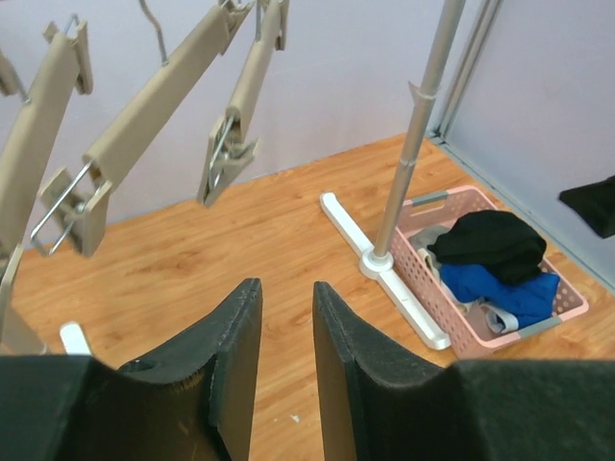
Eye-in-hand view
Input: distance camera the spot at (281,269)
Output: 74 centimetres
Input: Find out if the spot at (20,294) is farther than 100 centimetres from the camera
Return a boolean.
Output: false
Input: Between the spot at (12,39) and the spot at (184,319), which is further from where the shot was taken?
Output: the spot at (184,319)
